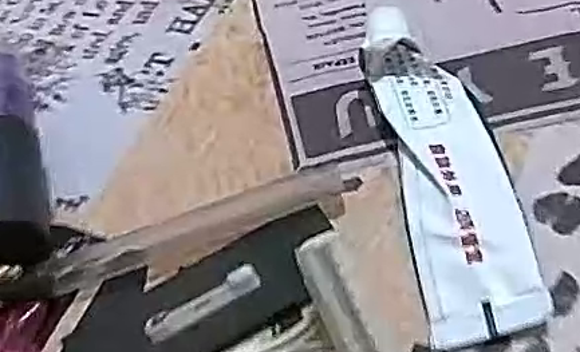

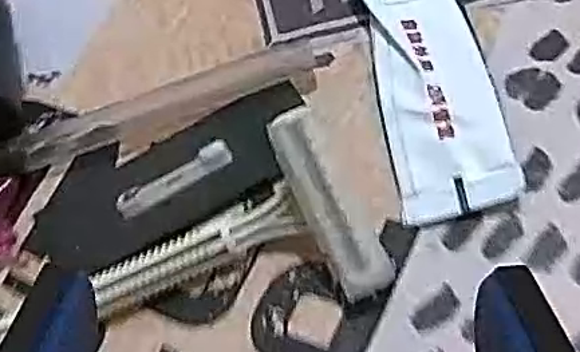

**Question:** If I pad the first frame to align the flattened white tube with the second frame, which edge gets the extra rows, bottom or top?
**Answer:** Bottom.

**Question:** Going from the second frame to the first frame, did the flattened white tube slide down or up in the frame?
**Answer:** Down.

